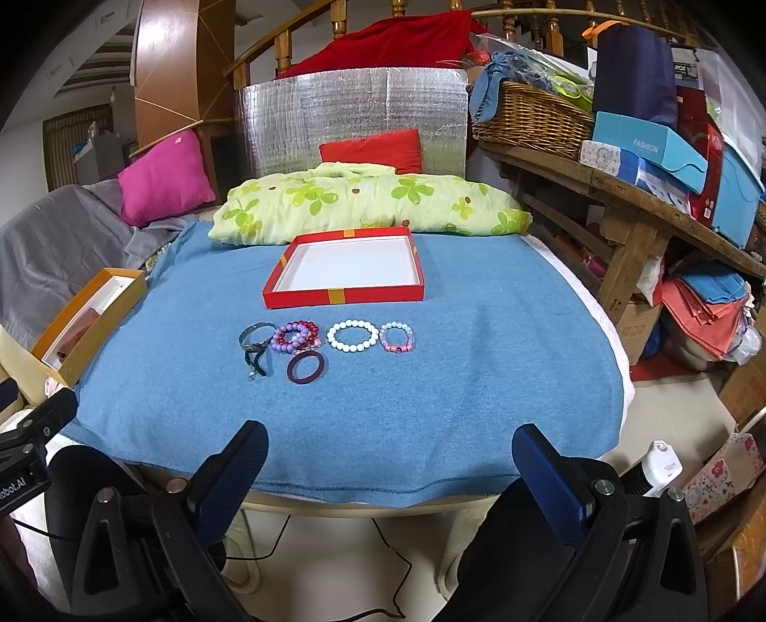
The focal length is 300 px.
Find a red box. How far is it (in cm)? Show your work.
Position in the image: (384, 260)
Edges: (272, 270), (420, 263)
Span in the image = √((420 − 272)² + (270 − 263)²) = 148 px
Real span ≈ 28.5 cm
Distance from the camera = focal length × real span / span in the image = 300 × 28.5 / 148 = 57.8 cm
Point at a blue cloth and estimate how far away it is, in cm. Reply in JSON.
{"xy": [509, 350], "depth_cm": 38.5}
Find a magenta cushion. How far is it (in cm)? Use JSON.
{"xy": [166, 184], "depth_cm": 72.0}
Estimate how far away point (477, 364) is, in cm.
36.8
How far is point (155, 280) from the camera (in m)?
0.62
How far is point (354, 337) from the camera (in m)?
0.41
